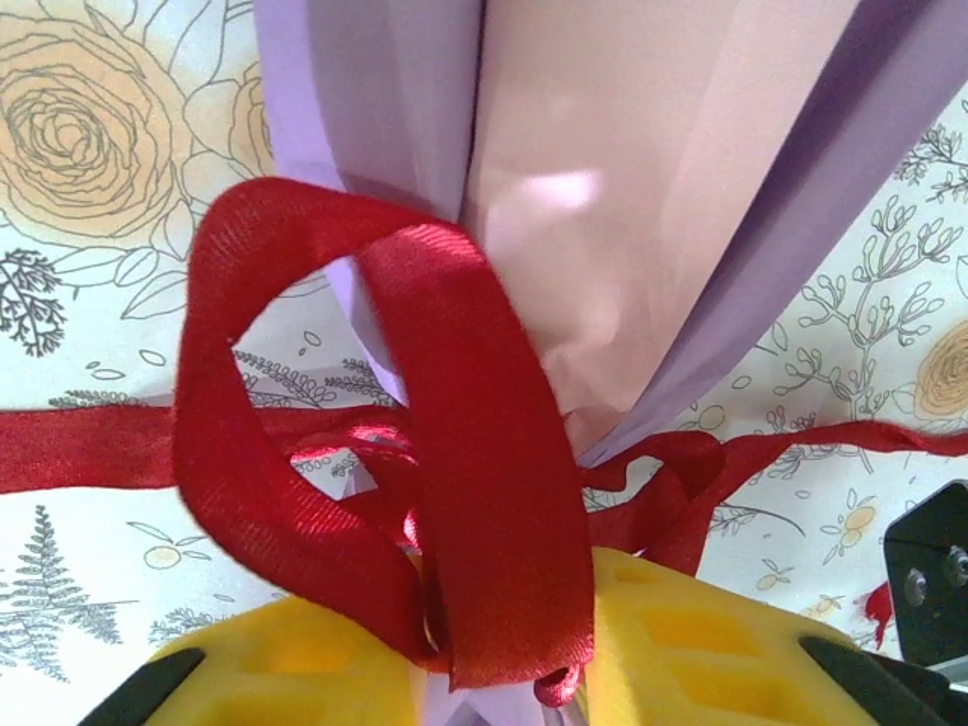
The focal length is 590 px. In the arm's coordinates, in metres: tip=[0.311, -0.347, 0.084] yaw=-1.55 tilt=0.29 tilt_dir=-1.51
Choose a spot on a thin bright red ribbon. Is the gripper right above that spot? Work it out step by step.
Thin bright red ribbon: at (456, 501)
Where the gripper would land: (423, 392)
Error right in the image ≈ -0.008 m, ignoring height (the point only appears right of the landing spot because of the viewpoint)
Error up in the image ≈ 0.025 m, ignoring height (the point only appears below the landing spot because of the viewpoint)
Image right, in the arm's axes = (cos(yaw), sin(yaw)) = (cos(-1.55), sin(-1.55)) = (0.021, -1.000)
Image up, in the arm's axes = (-sin(yaw), cos(yaw)) = (1.000, 0.021)
Move = error right × image right + error up × image up = -0.008 × (0.021, -1.000) + 0.025 × (1.000, 0.021) = (0.025, 0.009) m
Goal = tip + move = (0.311, -0.347) + (0.025, 0.009) = (0.336, -0.338) m
Distance to move = √(0.025² + 0.009²) = 0.027 m
Lined up (within 0.02 m)? 0.027 ≥ 0.02, so no
